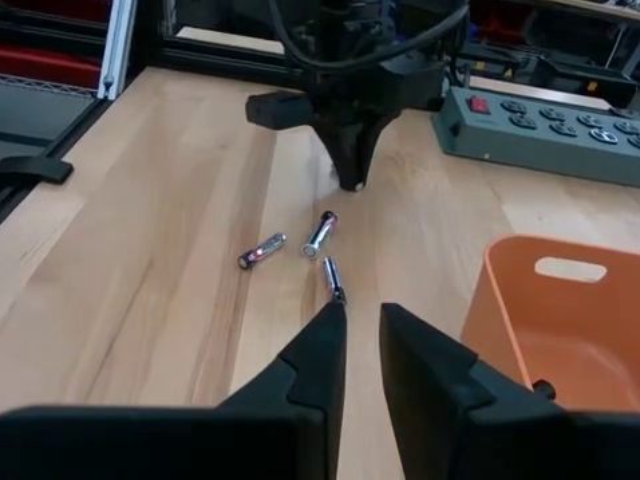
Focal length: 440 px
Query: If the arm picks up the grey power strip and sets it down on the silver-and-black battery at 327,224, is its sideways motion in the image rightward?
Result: no
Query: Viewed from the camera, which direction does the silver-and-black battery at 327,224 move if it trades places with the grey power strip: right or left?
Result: right
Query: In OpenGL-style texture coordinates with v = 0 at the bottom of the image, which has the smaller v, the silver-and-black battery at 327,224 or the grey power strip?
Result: the silver-and-black battery
